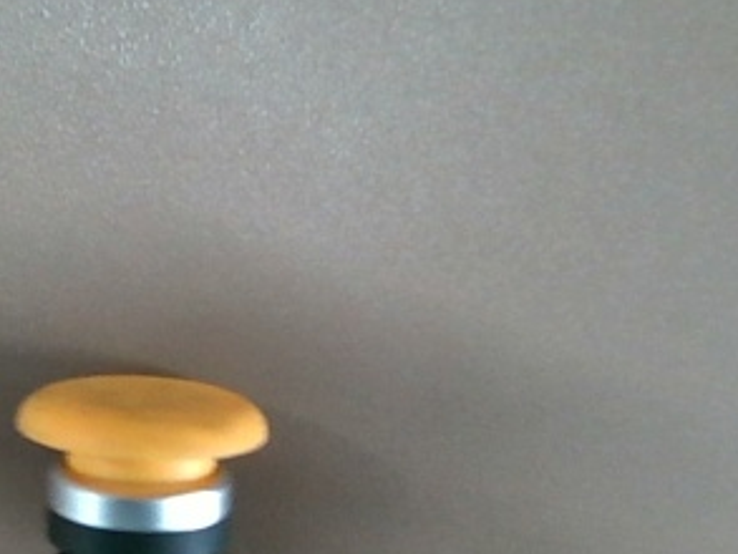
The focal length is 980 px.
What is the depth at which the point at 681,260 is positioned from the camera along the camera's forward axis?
18.0 centimetres

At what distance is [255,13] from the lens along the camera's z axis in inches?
6.45

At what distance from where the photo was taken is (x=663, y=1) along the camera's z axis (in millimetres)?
175

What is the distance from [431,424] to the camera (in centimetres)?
17.5

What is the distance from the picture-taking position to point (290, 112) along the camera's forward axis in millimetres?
166

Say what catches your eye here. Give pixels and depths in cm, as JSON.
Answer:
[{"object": "button", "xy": [137, 527], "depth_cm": 13.9}]

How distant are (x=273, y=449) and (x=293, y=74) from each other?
6.4cm

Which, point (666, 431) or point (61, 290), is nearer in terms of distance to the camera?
point (61, 290)

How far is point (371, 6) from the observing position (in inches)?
6.57

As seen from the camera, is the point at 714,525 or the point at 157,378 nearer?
the point at 157,378

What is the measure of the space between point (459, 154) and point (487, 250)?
17 mm

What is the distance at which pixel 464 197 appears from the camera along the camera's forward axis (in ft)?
0.566

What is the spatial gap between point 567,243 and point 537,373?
0.023 meters

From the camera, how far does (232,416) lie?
0.499 feet

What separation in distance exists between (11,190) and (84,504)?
56 mm

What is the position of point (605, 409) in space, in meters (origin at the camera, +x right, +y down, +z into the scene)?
(0.041, 0.024, 0.180)

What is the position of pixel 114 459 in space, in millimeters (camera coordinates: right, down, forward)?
(-38, 27, 140)
